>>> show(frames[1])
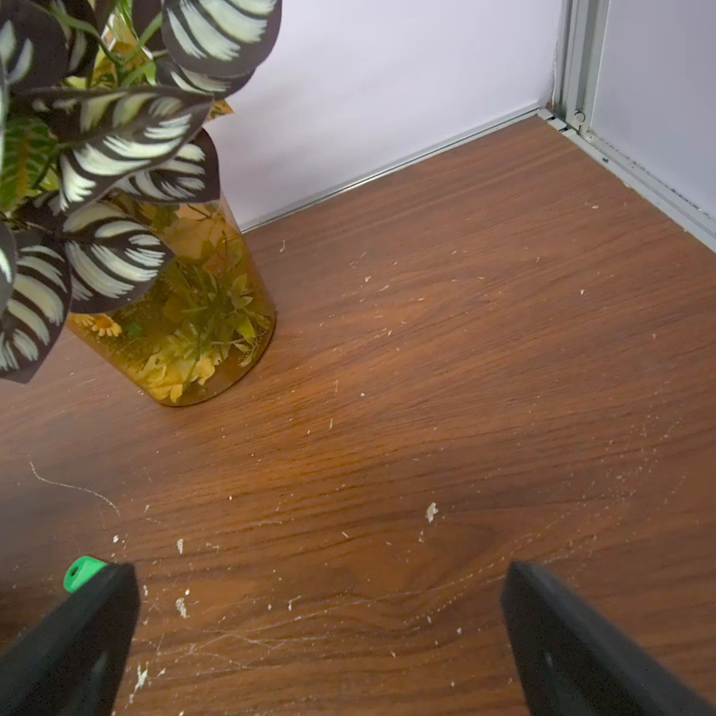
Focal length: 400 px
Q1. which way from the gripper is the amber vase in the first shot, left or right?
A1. left

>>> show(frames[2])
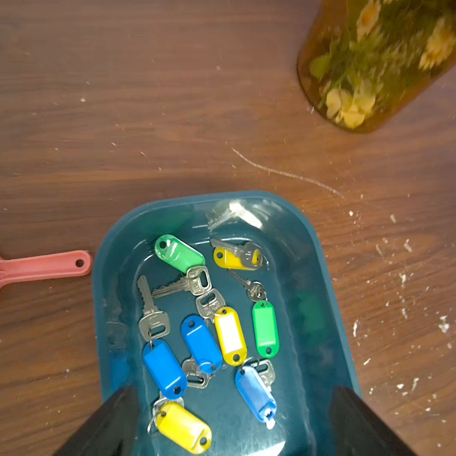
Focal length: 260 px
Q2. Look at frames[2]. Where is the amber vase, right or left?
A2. right

